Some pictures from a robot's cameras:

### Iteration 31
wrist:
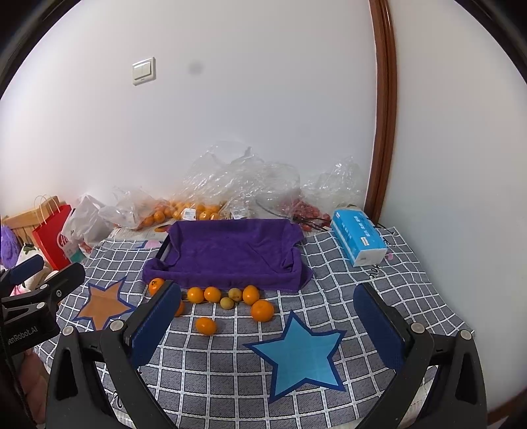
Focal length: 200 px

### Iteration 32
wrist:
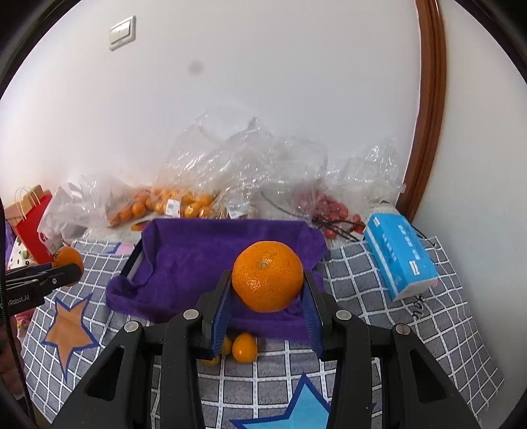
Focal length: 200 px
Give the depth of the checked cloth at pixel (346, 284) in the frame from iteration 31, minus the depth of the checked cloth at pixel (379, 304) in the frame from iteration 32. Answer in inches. 4.6 inches.
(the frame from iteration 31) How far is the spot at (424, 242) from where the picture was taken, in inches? Around 17.7 inches.
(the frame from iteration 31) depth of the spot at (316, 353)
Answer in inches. Around 10.7 inches.
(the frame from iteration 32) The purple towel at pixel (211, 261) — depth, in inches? Around 13.7 inches.
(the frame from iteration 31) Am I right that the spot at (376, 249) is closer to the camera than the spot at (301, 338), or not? Nope.
